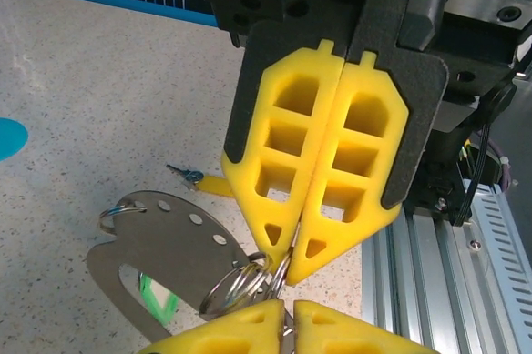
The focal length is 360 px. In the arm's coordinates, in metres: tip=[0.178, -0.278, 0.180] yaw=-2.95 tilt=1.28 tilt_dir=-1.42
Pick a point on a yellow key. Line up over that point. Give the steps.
Yellow key: pixel (212, 186)
Spot straight below the gripper: below the picture
Offset right in the picture ~ -0.054 m
Offset up in the picture ~ 0.208 m
Picture right, in the arm's axes = (cos(yaw), sin(yaw)) = (cos(-2.95), sin(-2.95)) = (-0.982, -0.190)
Picture up, in the arm's axes = (-sin(yaw), cos(yaw)) = (0.190, -0.982)
Move = offset right * picture right + offset up * picture up = -0.054 * (-0.982, -0.190) + 0.208 * (0.190, -0.982) = (0.093, -0.194) m
Goal = tip + move = (0.178, -0.278) + (0.093, -0.194) = (0.271, -0.472) m
Length of the move = sqrt(0.093**2 + (-0.194)**2) = 0.215 m
Already lined up (within 0.02 m)? 0.215 >= 0.02, so no
